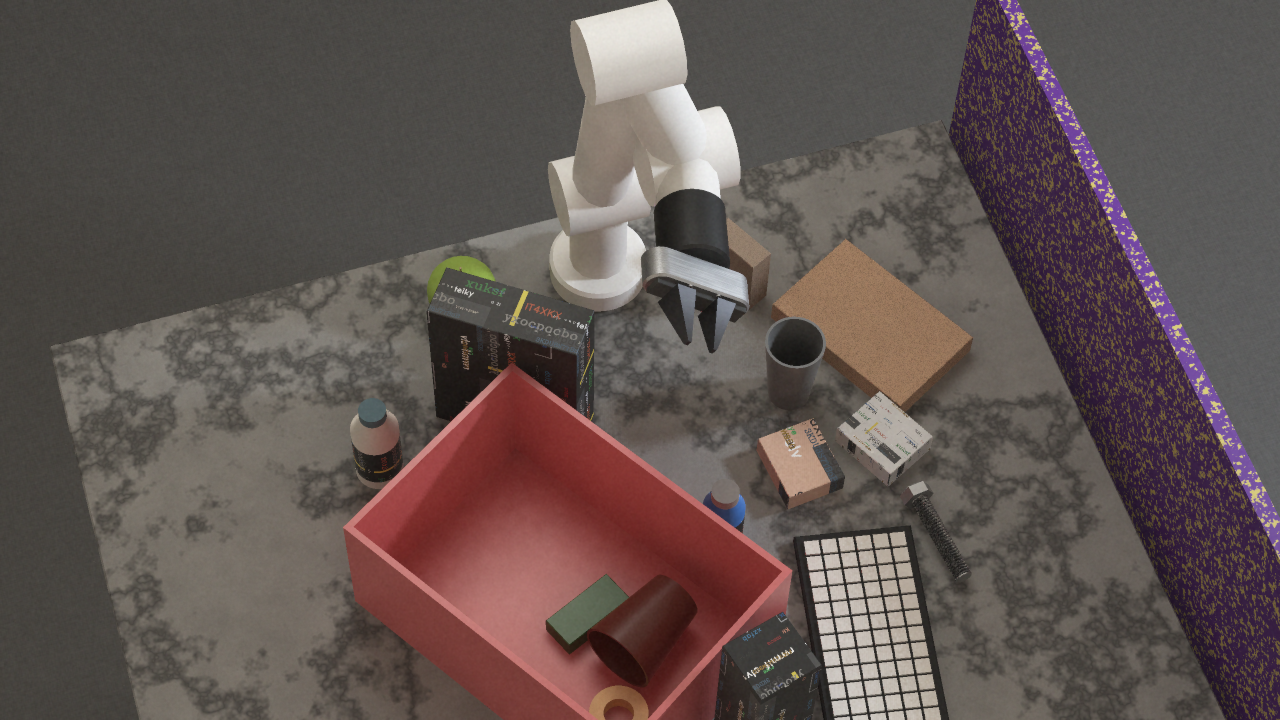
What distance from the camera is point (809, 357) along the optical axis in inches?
114.35

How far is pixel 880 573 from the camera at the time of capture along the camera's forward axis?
9.201ft

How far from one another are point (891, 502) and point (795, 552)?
0.419 feet

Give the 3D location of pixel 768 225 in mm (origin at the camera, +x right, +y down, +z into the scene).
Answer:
(152, -159, 3060)

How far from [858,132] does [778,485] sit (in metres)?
1.284

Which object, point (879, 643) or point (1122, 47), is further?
point (1122, 47)

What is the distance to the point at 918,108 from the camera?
13.322 feet

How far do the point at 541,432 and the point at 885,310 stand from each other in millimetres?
439

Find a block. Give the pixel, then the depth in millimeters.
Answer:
(584,613), 2761 millimeters

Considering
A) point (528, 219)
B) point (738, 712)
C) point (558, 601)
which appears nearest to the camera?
point (738, 712)

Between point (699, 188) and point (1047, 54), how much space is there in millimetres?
1626

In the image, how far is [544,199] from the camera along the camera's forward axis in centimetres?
395.6

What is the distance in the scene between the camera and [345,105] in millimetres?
4041

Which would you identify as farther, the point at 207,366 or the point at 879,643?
the point at 207,366

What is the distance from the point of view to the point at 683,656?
2764mm

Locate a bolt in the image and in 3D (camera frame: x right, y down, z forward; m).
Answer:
(935,528), at (0.322, 0.184, 2.828)

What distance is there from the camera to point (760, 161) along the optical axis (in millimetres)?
4001

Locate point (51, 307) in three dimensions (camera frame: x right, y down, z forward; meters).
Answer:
(-0.871, -0.078, 3.836)

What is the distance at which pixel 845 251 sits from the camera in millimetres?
3007
